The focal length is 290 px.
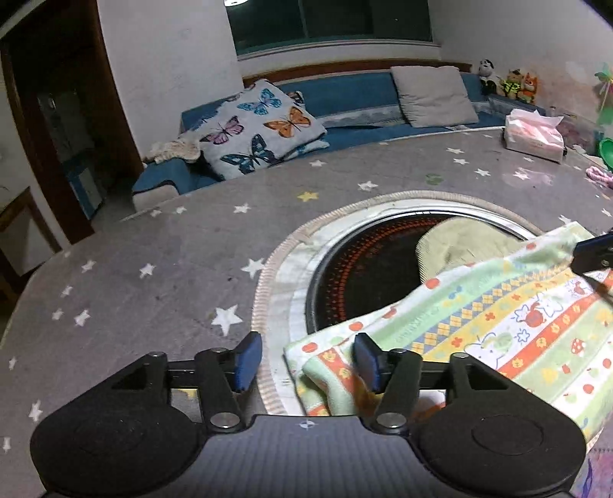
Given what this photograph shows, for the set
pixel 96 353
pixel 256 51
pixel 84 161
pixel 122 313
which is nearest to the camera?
pixel 96 353

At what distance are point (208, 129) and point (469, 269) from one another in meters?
1.406

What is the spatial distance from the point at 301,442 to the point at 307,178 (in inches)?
14.41

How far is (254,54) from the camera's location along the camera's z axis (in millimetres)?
1664

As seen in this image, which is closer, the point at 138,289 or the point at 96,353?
the point at 96,353

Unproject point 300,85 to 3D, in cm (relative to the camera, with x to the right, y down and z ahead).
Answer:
(-4.7, -110.0, 144.0)

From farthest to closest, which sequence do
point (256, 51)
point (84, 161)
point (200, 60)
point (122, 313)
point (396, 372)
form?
point (84, 161)
point (256, 51)
point (200, 60)
point (122, 313)
point (396, 372)

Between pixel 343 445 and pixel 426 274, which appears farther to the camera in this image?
pixel 426 274

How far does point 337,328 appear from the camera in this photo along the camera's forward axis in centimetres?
18.3

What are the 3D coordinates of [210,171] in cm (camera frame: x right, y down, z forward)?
(-47.4, -47.7, 126.0)

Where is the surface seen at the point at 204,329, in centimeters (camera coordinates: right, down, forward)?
(-8.1, 4.6, 20.8)

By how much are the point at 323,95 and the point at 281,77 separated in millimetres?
395

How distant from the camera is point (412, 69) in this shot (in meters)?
1.448

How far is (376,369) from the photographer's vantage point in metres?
0.106

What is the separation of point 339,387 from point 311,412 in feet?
0.078

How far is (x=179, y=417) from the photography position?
57 mm

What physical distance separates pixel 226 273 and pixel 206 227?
0.324ft

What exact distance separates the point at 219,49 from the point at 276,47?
2.451ft

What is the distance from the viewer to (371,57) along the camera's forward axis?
187.0cm

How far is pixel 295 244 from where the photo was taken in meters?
0.270

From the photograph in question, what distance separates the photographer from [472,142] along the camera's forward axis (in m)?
0.433

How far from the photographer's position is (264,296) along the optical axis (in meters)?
0.226

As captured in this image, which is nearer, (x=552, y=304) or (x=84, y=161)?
(x=552, y=304)
